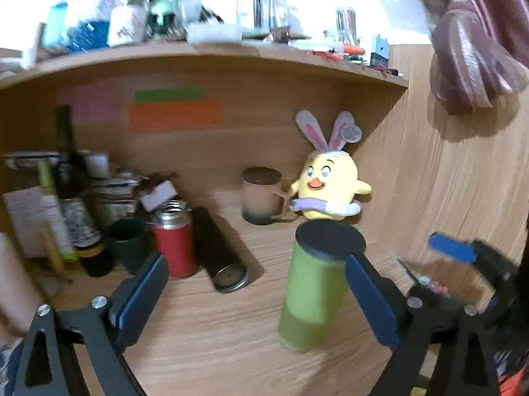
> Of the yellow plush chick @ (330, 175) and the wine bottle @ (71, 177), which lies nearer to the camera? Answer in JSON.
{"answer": "wine bottle"}
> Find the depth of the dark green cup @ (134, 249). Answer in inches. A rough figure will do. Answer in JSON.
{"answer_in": 12}
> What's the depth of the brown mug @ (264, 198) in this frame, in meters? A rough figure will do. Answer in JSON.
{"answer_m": 0.49}
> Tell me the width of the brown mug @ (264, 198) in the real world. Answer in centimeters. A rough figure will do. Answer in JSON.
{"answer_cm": 10}
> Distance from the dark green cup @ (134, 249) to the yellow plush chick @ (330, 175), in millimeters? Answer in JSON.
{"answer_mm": 414}
